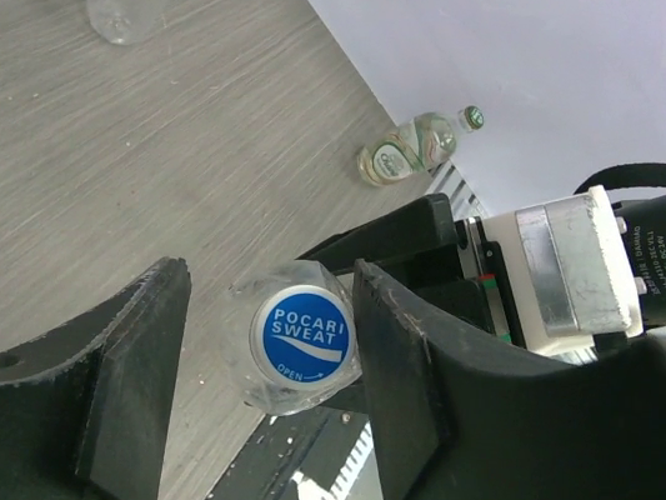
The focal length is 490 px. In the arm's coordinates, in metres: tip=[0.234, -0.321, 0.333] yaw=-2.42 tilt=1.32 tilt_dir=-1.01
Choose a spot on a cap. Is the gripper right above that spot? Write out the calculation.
Cap: pixel (301, 328)
Going straight down, the gripper lands at: (56, 360)
Error right in the image ≈ 0.007 m
Error up in the image ≈ -0.018 m, ignoring height (the point only appears above the landing spot because of the viewpoint)
Image right, in the arm's axes = (cos(yaw), sin(yaw)) = (cos(-2.42), sin(-2.42)) = (-0.751, -0.661)
Image up, in the arm's axes = (-sin(yaw), cos(yaw)) = (0.661, -0.751)
Move = error right × image right + error up × image up = 0.007 × (-0.751, -0.661) + (-0.018) × (0.661, -0.751) = (-0.017, 0.009) m
Target = tip + move = (0.234, -0.321) + (-0.017, 0.009) = (0.217, -0.312) m
Distance to move = √((-0.017)² + 0.009²) = 0.019 m
Lined up (within 0.02 m)? 0.019 < 0.02, so yes
